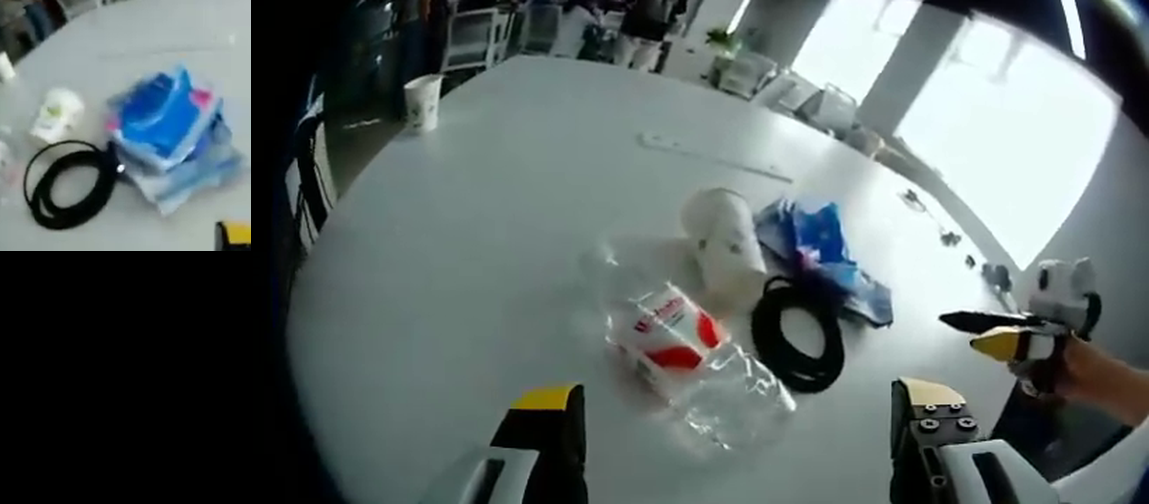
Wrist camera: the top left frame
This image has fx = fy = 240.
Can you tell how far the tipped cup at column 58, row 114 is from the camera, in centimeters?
about 32 cm
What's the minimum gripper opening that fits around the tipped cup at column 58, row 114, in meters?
about 0.05 m
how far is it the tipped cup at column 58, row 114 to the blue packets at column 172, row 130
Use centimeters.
about 15 cm
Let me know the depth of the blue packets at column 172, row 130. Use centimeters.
about 25 cm
